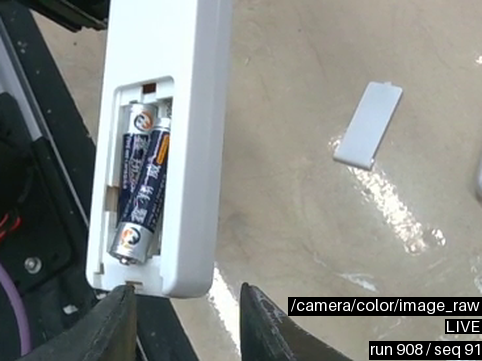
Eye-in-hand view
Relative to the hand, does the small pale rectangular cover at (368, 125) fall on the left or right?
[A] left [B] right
B
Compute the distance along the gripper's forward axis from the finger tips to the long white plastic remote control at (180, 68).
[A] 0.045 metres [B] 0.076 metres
A
